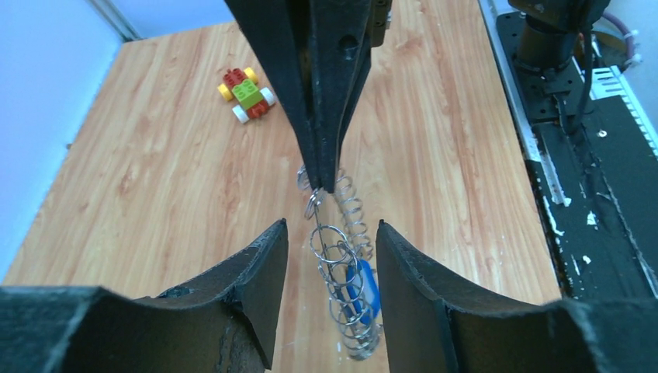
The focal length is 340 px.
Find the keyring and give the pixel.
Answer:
(342,257)

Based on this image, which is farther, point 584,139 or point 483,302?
point 584,139

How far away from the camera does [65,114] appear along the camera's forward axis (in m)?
0.609

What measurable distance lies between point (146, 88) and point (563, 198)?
2.234ft

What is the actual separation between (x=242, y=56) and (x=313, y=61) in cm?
52.5

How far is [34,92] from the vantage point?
1.840 ft

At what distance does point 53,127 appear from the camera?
1.924 feet

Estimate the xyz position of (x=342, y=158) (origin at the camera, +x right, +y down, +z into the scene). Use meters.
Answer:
(0.010, -0.040, 0.442)

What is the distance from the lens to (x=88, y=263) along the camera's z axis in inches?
17.87

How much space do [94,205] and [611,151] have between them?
2.247 feet

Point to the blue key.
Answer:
(363, 284)

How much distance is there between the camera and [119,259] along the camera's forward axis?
0.445m

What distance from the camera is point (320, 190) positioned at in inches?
7.11

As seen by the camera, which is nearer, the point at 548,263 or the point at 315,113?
the point at 315,113

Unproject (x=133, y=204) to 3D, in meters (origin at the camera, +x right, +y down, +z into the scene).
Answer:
(-0.295, 0.022, 0.487)

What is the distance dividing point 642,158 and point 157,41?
2.681ft

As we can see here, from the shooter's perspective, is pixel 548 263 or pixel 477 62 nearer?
pixel 548 263

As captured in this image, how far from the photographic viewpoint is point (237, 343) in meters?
0.072

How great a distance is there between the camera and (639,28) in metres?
0.430
